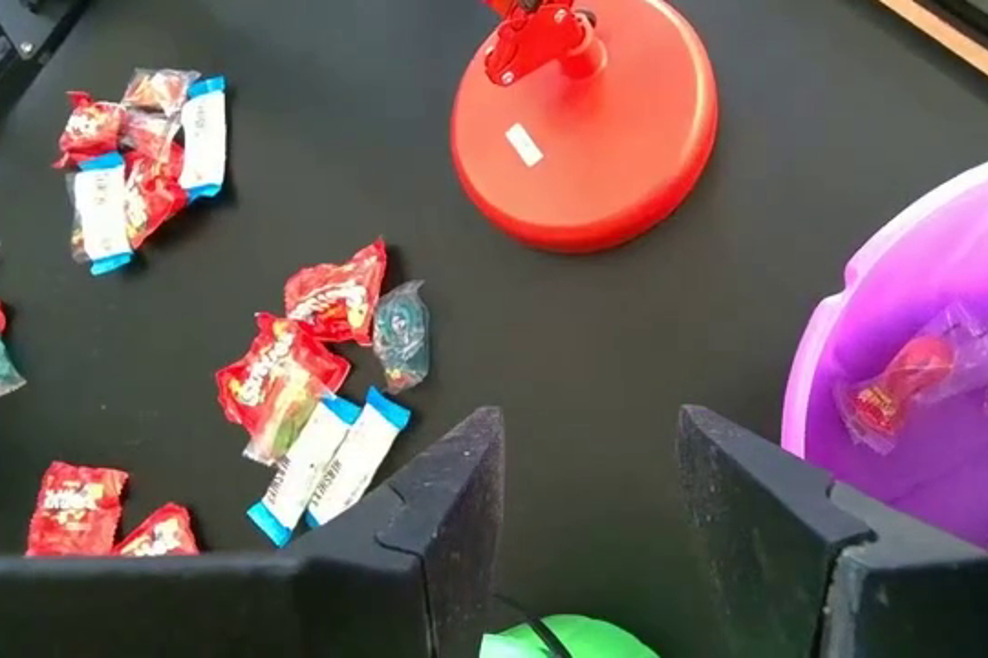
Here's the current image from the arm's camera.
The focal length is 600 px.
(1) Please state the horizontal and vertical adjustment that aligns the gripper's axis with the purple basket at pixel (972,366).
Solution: Right by 17.4cm, then down by 4.8cm
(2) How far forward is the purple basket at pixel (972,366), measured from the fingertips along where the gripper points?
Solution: 13.8cm
